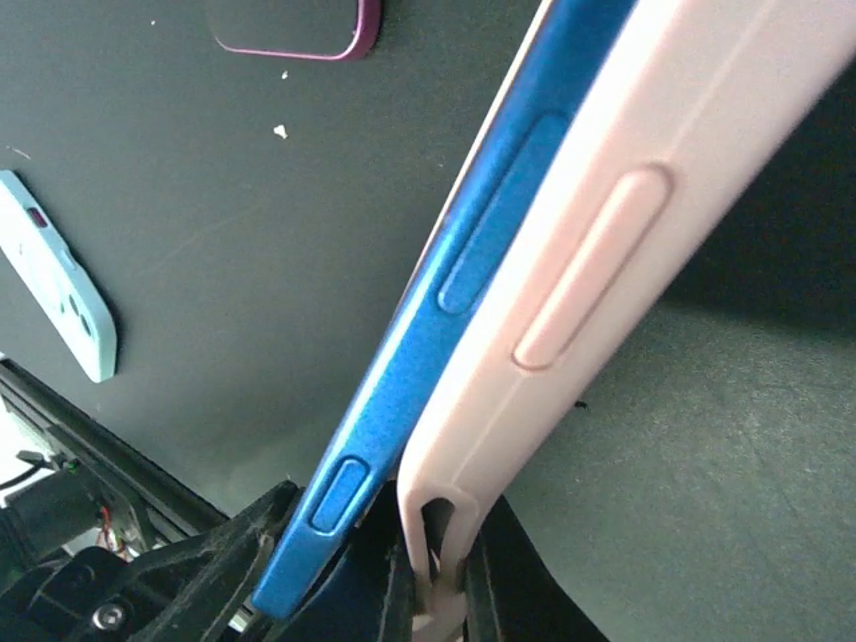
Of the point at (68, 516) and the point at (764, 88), the point at (68, 516) is lower.
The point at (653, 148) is 7 cm above the table.
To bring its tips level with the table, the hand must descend 6 cm.
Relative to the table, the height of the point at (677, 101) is 7 cm.
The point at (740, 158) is 7 cm above the table.
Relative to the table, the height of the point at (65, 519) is 4 cm.
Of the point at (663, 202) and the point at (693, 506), the point at (693, 506) is lower.
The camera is 12 cm above the table.
